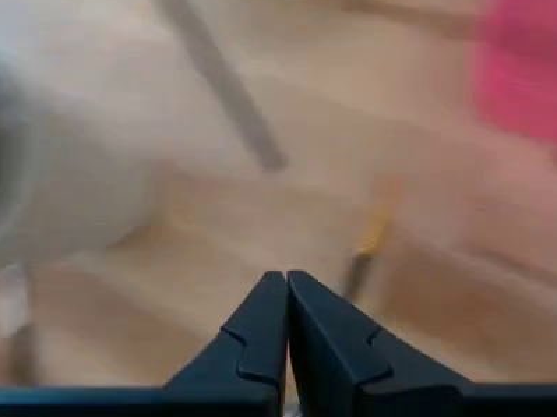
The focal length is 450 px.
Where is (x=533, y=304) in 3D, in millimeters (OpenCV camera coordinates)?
(110, 42, 202)

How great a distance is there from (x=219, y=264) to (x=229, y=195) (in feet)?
0.117

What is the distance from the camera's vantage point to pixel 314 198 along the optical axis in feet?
0.738

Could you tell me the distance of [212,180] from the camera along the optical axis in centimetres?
23.6

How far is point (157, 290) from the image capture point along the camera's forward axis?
9.35 inches

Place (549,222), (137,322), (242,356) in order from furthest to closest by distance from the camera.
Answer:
(137,322), (549,222), (242,356)

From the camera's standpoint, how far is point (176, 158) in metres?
0.242

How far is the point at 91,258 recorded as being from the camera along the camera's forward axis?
24.7 cm

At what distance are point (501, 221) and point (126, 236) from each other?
184mm

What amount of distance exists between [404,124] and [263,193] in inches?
2.97

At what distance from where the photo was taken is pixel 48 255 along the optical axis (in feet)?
0.588

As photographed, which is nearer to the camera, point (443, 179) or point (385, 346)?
point (385, 346)

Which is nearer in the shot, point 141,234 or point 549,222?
point 549,222

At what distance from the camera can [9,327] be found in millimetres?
254

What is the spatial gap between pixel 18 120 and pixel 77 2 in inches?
6.46

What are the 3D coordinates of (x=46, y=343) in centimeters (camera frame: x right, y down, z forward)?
(-13.2, 7.7, 24.8)

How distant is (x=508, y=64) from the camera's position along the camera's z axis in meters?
0.212

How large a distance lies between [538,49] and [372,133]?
81 millimetres

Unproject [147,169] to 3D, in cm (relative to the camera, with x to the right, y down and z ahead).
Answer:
(-7.2, -2.1, 24.4)

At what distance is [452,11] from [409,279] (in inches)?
5.05

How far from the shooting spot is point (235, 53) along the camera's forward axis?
0.787 feet

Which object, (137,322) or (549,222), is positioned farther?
(137,322)

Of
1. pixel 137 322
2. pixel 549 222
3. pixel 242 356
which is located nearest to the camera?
pixel 242 356
